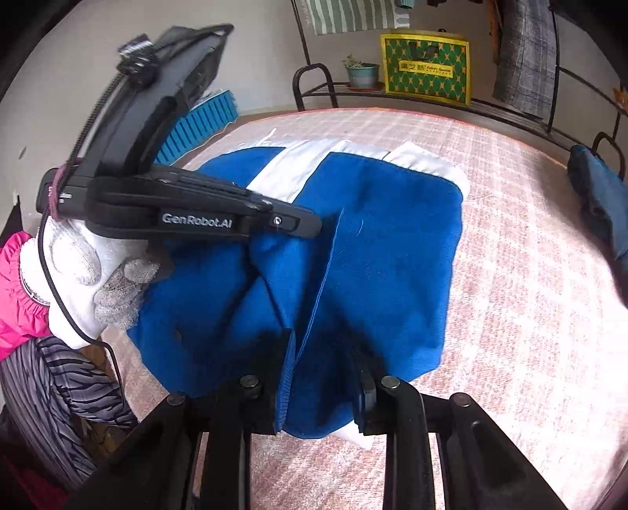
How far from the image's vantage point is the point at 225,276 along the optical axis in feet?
0.588

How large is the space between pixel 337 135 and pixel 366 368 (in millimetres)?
404

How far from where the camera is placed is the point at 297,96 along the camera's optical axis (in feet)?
2.902

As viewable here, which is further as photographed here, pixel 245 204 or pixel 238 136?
pixel 238 136

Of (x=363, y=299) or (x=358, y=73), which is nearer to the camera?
(x=363, y=299)

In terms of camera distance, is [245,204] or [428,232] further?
[428,232]

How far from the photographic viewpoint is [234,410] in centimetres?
6.2

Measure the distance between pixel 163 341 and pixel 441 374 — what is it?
214mm

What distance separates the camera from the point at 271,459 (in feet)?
0.435

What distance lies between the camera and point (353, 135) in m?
0.361

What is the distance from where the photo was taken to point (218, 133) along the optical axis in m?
1.587

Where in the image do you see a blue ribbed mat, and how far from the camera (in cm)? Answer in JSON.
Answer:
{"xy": [200, 121], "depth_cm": 147.6}

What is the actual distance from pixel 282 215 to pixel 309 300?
5.5 cm

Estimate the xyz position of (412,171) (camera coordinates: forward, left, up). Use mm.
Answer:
(175, -81, 86)

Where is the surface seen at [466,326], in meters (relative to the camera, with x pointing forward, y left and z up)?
(0.150, -0.112, -0.037)

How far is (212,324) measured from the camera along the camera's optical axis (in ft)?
0.531

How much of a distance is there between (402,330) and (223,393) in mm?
87

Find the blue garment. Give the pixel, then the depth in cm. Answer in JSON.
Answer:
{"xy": [392, 251], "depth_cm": 14.2}

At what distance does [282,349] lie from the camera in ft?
0.318
